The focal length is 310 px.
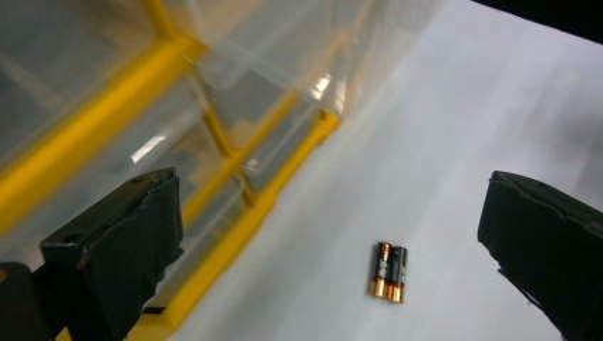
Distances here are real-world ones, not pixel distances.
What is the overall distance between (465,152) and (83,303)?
1.183 feet

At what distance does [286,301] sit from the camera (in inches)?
10.85

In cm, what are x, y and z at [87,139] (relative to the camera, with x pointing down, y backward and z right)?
(-1.1, -11.2, -7.8)

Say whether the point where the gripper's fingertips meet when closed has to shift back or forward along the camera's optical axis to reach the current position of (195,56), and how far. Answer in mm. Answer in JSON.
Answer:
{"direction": "forward", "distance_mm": 21}

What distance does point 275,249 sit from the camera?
29.7cm

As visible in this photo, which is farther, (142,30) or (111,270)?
(142,30)

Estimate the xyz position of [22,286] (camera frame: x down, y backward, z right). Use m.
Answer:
(0.019, -0.051, -0.046)

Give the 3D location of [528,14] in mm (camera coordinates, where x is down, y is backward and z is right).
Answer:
(-570, -1118, 836)

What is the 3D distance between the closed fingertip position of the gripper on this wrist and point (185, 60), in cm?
8.3

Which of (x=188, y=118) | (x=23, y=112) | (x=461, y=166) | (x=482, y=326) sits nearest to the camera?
(x=23, y=112)

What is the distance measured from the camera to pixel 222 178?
8.16 inches

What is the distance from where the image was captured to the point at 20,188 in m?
0.102

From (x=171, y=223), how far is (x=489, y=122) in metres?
0.376

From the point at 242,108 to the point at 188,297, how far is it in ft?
0.563

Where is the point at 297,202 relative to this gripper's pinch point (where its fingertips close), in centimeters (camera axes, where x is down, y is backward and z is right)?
(2.7, -20.5, -1.3)

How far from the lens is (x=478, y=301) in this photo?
0.270 meters

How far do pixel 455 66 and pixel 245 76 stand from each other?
0.328 m

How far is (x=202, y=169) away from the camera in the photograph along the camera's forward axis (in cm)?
18.9

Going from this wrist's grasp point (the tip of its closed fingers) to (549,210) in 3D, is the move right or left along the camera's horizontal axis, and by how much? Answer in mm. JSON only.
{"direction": "right", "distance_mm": 44}

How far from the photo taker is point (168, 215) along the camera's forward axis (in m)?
0.082

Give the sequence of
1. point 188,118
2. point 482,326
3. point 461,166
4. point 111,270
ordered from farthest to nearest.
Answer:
point 461,166 → point 482,326 → point 188,118 → point 111,270

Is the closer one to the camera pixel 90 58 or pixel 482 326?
pixel 90 58

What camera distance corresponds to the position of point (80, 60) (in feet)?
0.339

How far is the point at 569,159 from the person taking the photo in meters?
0.328

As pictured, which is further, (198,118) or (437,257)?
(437,257)

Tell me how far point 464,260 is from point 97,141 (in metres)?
0.302
